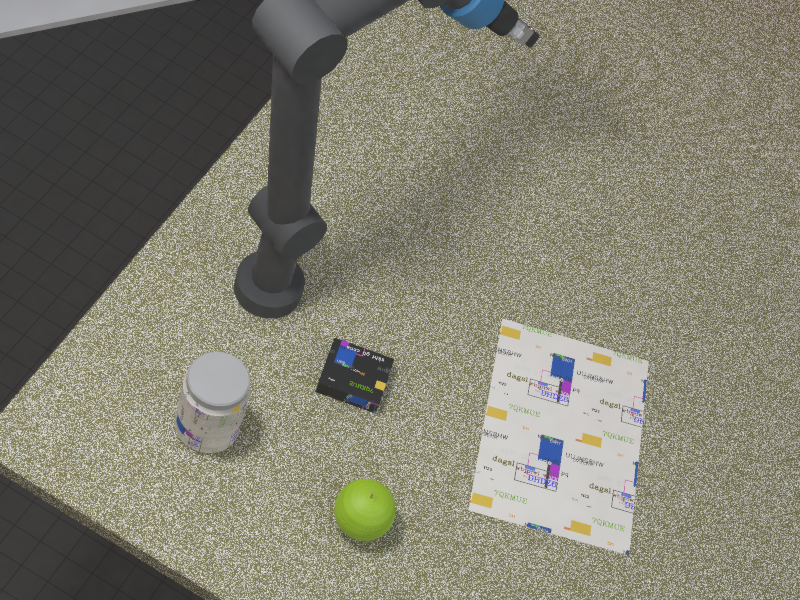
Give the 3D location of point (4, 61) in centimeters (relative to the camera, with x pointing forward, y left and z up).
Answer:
(312.9, 83.9, 50.6)

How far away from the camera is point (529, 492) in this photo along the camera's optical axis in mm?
1859

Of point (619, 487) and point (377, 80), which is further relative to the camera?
point (377, 80)

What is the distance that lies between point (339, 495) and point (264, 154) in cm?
54.9

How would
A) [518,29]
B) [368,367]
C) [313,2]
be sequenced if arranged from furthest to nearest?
1. [368,367]
2. [518,29]
3. [313,2]

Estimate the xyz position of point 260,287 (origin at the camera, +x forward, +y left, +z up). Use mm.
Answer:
(1889, 179, 16)

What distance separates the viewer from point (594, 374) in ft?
6.502

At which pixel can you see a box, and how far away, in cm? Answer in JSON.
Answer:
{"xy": [354, 375], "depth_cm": 186.5}

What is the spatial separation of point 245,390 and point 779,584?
28.54 inches

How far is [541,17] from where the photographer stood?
2340mm

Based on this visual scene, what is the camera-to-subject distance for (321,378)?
6.074ft

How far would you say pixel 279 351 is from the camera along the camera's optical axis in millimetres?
1889

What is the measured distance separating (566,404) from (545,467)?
0.338ft

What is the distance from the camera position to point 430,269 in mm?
2016

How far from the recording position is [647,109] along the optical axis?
228.1 cm

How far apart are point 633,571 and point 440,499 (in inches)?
10.08

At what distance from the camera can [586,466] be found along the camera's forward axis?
189.9cm
